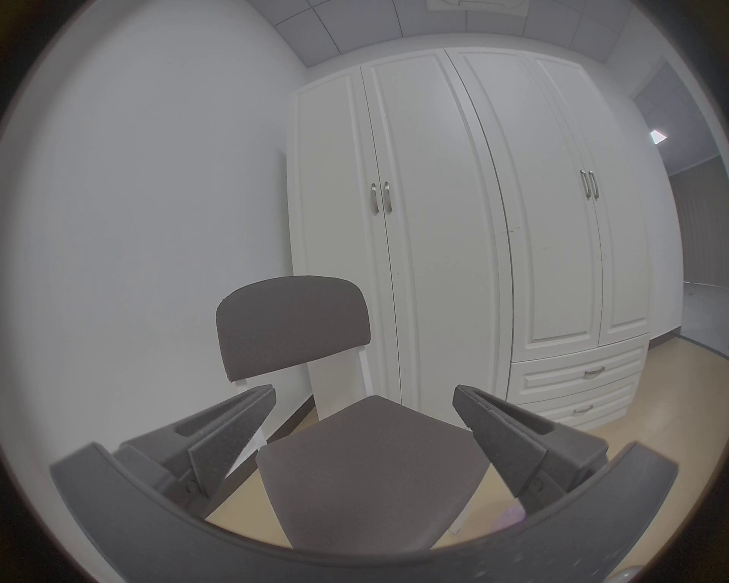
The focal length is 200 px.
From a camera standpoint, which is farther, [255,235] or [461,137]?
[255,235]

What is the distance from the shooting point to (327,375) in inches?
30.68

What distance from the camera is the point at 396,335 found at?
675 millimetres

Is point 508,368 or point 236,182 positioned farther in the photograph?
point 236,182

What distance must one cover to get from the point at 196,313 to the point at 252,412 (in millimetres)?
707

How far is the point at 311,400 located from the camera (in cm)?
111.5

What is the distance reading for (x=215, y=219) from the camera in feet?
2.06

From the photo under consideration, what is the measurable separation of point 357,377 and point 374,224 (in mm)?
577

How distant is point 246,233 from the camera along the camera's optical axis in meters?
0.78

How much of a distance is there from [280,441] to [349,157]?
0.91m

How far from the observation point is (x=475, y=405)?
68 millimetres

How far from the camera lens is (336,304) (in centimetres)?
50.9

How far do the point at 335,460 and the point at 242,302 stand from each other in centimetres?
36.9

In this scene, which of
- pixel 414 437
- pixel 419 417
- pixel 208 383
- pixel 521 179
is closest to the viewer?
pixel 414 437

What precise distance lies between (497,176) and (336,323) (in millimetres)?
688

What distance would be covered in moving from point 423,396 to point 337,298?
49.9cm

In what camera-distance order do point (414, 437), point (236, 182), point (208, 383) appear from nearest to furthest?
point (414, 437) → point (208, 383) → point (236, 182)

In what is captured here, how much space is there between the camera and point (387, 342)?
0.69 m

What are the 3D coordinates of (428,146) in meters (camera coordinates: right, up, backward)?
(0.223, 0.507, -0.566)

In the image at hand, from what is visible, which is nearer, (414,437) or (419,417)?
(414,437)

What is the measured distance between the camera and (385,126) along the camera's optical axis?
59.8cm

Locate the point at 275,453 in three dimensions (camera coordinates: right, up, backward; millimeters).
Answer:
(-191, -343, -324)

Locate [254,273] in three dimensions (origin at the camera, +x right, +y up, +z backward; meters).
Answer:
(-0.494, 0.088, -0.816)
